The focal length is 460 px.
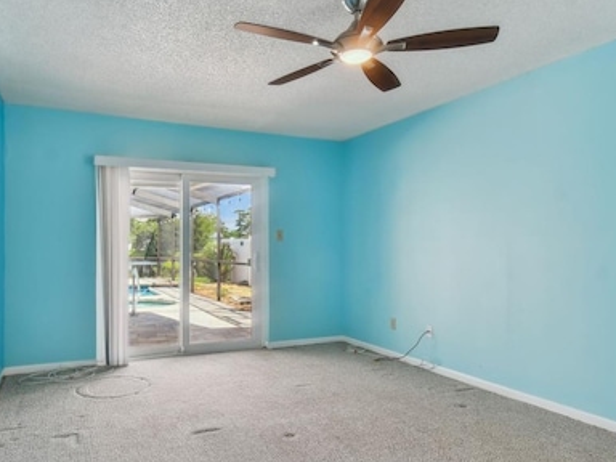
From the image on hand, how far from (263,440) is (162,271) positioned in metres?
2.84

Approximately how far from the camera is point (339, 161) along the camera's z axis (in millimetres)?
5919

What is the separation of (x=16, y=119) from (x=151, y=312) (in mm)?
2634

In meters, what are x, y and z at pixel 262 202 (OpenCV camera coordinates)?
(-0.55, -0.32, 5.38)

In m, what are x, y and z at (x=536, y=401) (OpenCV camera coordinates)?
(1.70, 1.30, 3.66)

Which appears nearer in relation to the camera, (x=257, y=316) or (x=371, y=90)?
(x=371, y=90)

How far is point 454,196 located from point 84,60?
10.8 ft

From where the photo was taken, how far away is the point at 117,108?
14.1ft

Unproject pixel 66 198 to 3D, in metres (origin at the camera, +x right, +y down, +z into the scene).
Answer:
(-2.36, -0.32, 4.30)

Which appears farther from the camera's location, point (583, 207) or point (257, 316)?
point (257, 316)

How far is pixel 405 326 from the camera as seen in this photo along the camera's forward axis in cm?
489

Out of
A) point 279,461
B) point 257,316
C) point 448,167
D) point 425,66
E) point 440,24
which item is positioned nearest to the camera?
point 279,461

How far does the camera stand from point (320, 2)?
2628mm

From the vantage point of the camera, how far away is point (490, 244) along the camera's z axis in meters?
4.11

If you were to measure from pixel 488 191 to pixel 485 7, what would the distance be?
67.6 inches

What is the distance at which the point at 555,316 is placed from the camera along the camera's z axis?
3.59 m

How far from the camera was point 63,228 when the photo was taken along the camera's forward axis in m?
4.27

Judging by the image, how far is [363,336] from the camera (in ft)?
18.0

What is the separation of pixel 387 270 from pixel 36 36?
3859 millimetres

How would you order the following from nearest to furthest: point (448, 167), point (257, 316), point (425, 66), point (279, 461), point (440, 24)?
1. point (279, 461)
2. point (440, 24)
3. point (425, 66)
4. point (448, 167)
5. point (257, 316)

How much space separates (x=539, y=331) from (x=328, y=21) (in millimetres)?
2707

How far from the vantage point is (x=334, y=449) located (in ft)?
8.83

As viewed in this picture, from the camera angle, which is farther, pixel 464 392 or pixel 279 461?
pixel 464 392
